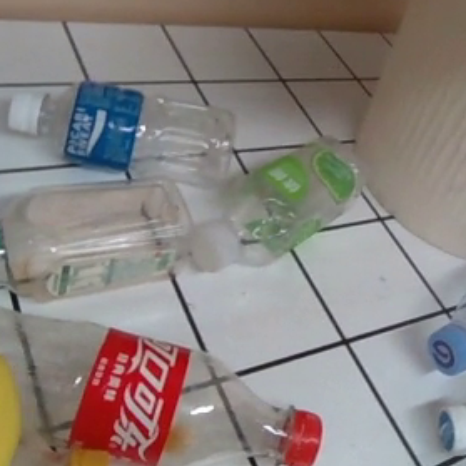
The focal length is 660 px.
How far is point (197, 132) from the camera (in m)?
0.506
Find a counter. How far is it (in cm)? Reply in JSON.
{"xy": [353, 286], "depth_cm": 50.9}
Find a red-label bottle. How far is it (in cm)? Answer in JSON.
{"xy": [154, 401], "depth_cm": 32.2}
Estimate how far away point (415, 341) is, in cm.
48.8
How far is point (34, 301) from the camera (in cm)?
40.3
